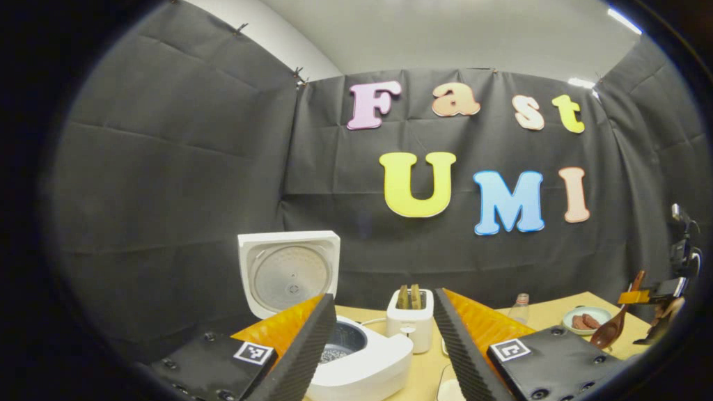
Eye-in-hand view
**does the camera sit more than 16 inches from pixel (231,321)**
yes

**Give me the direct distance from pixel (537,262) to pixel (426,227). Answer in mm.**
622 millimeters

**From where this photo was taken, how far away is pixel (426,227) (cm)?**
99.5 centimeters

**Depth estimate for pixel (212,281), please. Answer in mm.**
742 millimeters

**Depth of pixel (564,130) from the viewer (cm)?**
77.2 centimeters

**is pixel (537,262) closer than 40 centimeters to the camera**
no

